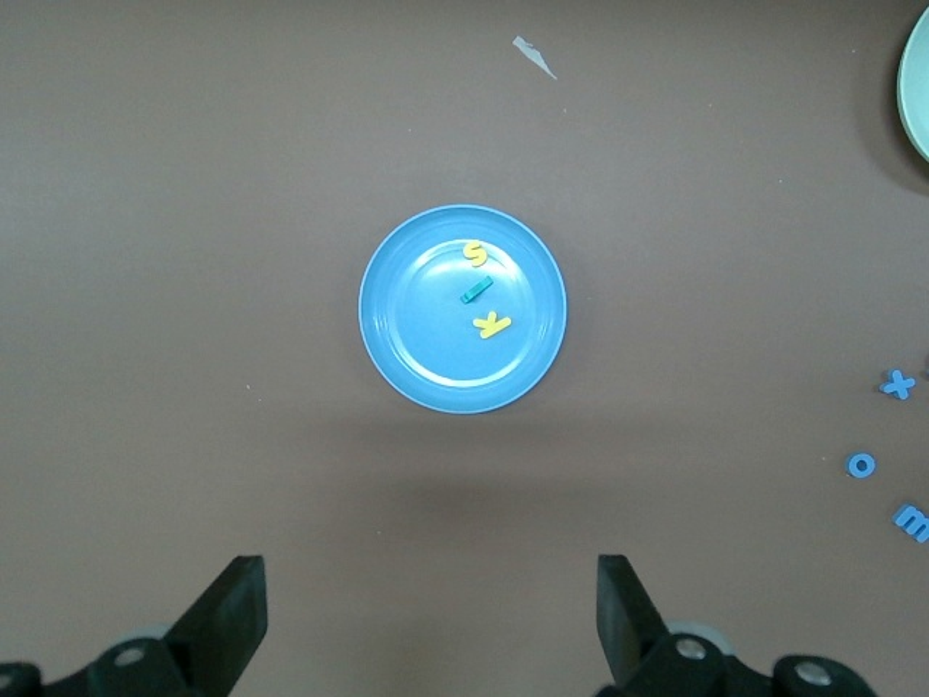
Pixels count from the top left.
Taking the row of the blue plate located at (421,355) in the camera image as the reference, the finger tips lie below it.
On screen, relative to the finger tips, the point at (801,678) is lower.
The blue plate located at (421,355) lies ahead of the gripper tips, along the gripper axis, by 395 millimetres.
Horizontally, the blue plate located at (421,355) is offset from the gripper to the left.
